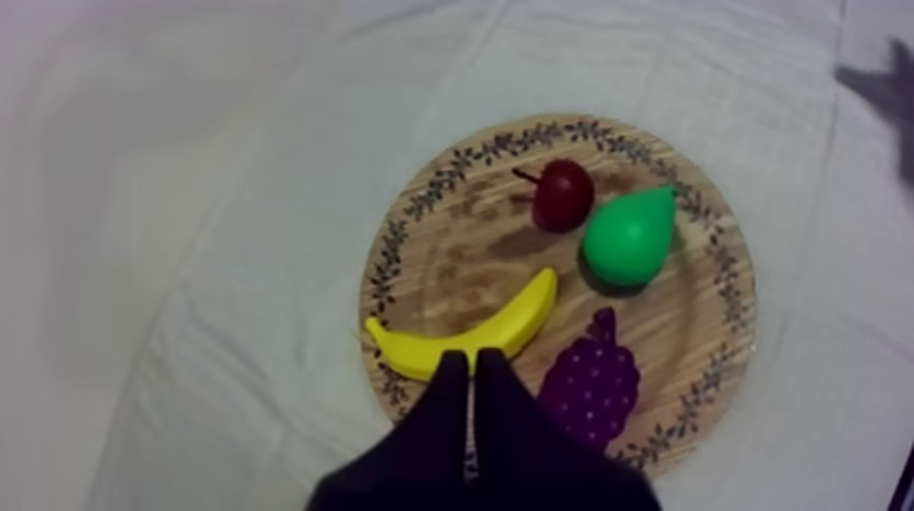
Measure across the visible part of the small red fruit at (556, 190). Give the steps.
Physical size: about 5.8 cm
Opposite edges: (549, 162), (568, 230)
Size in the image = sqrt((568 - 549)^2 + (230 - 162)^2) = 71 px
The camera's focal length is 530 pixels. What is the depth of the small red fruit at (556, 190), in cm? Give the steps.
Distance from the camera = focal length * physical size / size in the image = 530 * 5.8 / 71 = 43.3 cm
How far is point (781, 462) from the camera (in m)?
0.336
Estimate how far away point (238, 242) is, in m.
0.529
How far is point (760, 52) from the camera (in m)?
0.433
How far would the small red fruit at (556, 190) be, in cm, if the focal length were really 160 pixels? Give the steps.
Distance from the camera = focal length * physical size / size in the image = 160 * 5.8 / 71 = 13.1 cm
